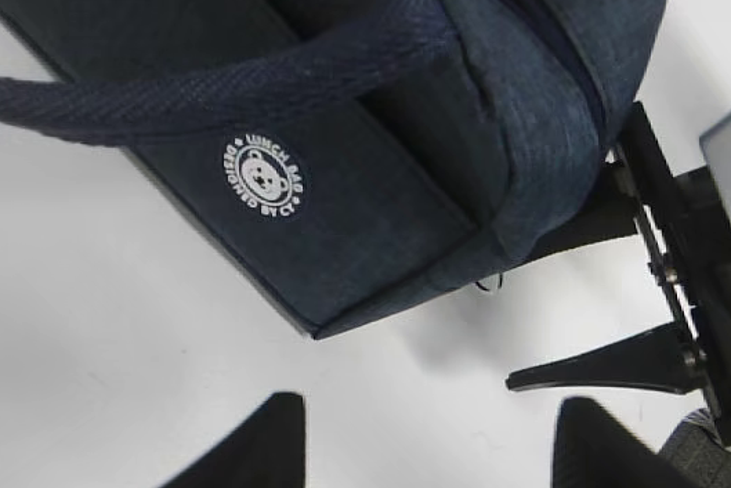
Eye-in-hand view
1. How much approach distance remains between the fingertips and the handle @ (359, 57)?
5.7 centimetres
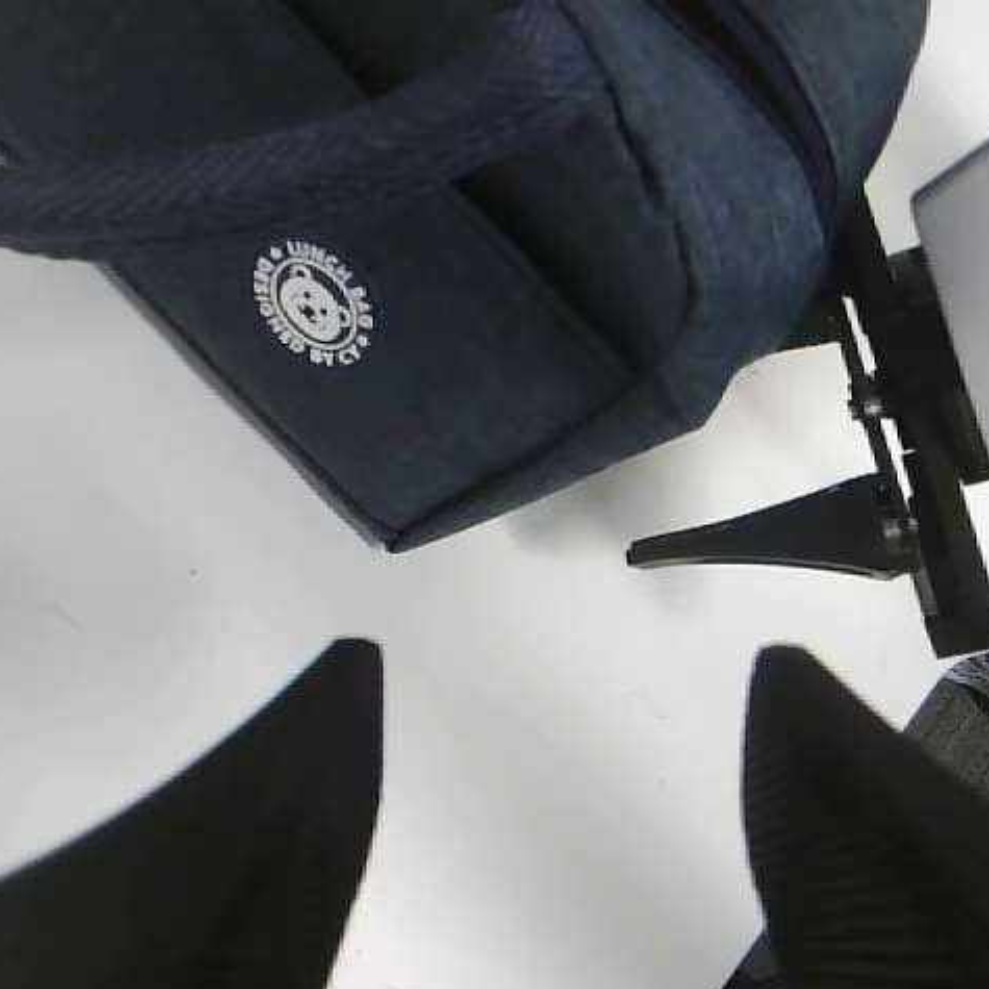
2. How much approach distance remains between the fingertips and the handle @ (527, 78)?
5.7 centimetres
